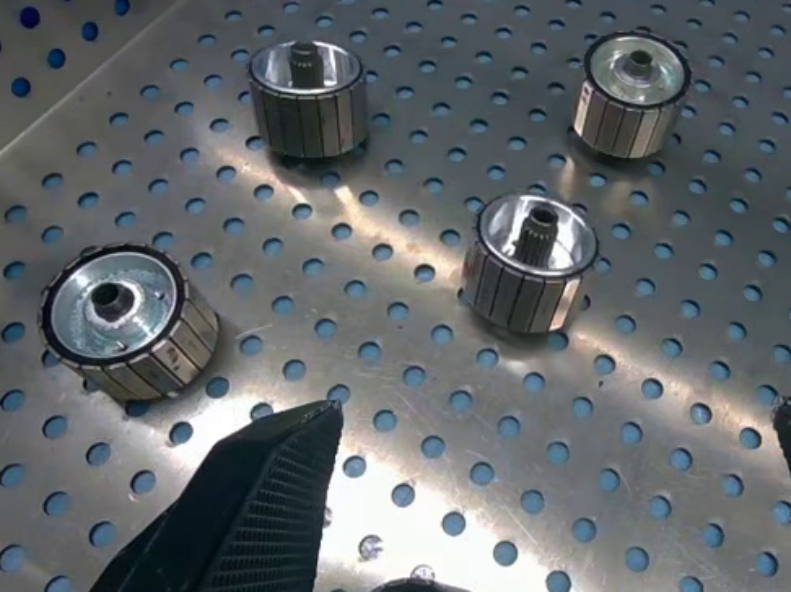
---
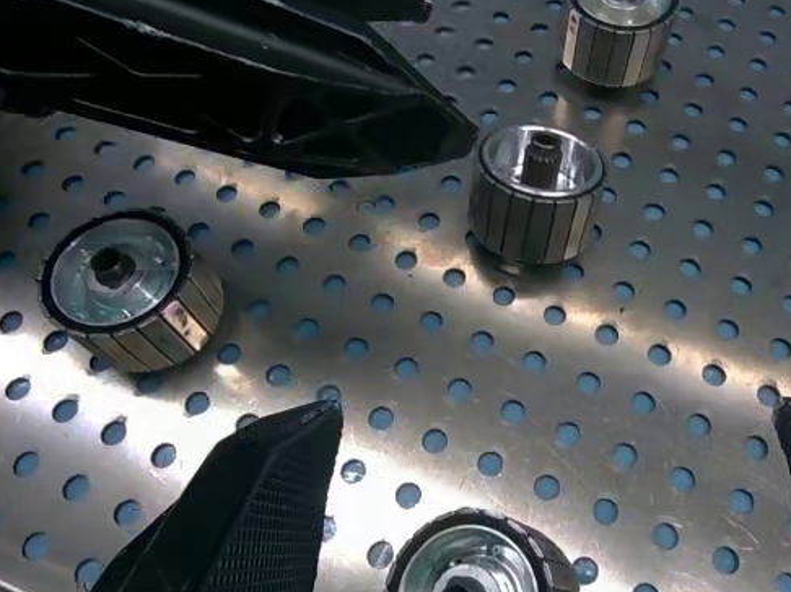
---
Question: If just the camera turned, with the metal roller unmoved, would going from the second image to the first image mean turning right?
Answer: No

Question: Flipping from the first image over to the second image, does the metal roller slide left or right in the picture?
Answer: Left

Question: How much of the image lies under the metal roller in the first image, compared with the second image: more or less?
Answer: More

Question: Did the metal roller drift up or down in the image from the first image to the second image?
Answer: Down

